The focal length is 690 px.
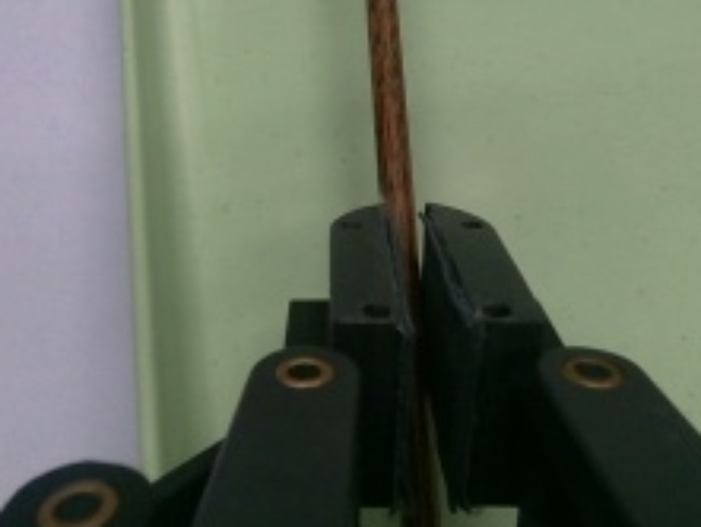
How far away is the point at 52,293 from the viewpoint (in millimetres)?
125

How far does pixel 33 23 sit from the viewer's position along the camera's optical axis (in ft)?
0.537

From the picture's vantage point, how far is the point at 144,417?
4.17 inches

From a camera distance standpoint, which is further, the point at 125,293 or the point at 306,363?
the point at 125,293

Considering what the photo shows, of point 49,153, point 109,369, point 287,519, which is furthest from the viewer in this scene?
point 49,153

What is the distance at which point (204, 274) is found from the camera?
12.6 centimetres

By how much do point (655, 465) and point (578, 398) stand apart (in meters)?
0.010

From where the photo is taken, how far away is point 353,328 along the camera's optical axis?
0.252 feet

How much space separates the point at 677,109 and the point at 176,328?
11.1 cm

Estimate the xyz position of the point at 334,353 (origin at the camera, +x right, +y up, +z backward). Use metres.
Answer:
(-0.002, -0.009, -0.073)

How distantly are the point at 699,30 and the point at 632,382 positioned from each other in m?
0.122

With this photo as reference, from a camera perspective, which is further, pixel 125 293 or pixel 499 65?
pixel 499 65

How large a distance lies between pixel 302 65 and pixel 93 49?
0.168ft

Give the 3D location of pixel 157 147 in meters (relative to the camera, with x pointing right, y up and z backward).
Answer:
(-0.039, 0.023, -0.136)

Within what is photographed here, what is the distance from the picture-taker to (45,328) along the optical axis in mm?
122

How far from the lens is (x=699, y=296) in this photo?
12.3cm

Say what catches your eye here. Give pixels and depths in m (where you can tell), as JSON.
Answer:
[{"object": "stick", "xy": [382, 36]}, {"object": "green tray", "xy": [689, 84], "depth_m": 0.148}]

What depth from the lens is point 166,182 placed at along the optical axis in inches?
5.26
